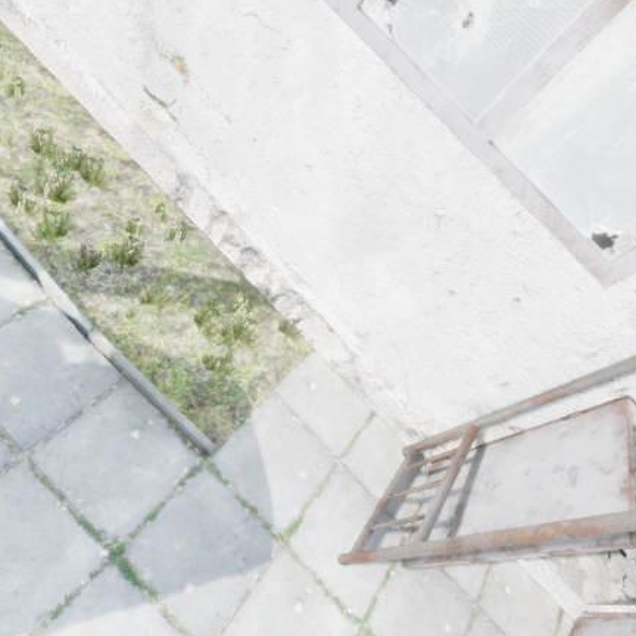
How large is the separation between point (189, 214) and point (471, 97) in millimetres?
8421

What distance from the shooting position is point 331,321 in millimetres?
4956

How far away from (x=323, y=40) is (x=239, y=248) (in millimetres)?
2269

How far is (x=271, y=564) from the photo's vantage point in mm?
3984

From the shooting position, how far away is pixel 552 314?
3.65m

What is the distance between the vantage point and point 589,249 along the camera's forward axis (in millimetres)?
3314

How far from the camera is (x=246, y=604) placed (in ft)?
12.3

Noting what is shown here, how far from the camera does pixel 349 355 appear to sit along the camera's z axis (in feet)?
16.7

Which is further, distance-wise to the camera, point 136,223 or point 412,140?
point 136,223

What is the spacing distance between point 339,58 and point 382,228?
134cm

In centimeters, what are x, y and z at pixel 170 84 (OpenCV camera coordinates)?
(-142, -223, 445)

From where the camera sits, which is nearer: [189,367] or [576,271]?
[576,271]

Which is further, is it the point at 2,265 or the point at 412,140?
the point at 2,265

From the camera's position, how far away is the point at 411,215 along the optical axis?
3840 millimetres

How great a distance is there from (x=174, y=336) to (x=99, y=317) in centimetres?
70

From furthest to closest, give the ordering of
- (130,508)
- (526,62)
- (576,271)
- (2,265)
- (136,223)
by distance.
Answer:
(526,62), (136,223), (2,265), (130,508), (576,271)

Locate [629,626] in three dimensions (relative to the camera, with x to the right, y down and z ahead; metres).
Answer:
(3.06, 3.05, 4.80)

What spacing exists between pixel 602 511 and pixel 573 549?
32cm

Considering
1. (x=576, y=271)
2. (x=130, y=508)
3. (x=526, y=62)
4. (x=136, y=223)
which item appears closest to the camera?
(x=576, y=271)

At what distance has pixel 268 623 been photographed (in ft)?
12.3

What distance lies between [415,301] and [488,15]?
1450 centimetres

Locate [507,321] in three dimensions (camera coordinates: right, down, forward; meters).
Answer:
(1.51, 0.03, 3.88)

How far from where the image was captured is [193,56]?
415 centimetres
